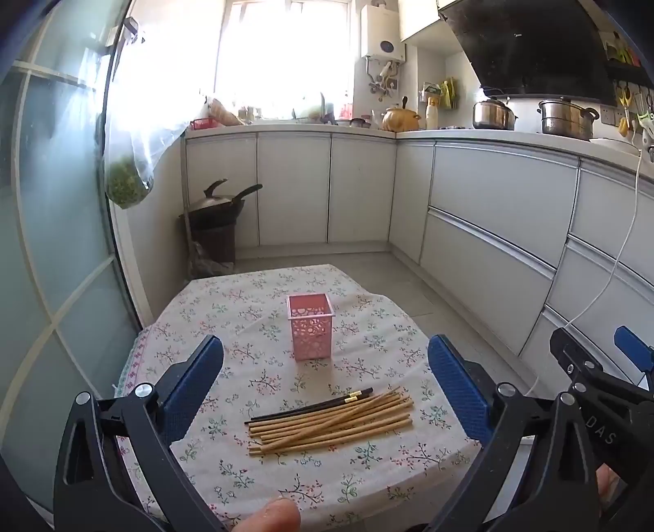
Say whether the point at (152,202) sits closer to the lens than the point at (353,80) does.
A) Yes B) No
A
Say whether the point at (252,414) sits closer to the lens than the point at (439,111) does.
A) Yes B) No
A
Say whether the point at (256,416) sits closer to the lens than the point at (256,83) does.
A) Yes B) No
A
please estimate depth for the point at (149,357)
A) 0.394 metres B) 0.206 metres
A
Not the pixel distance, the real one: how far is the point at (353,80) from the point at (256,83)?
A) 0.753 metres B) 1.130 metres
A
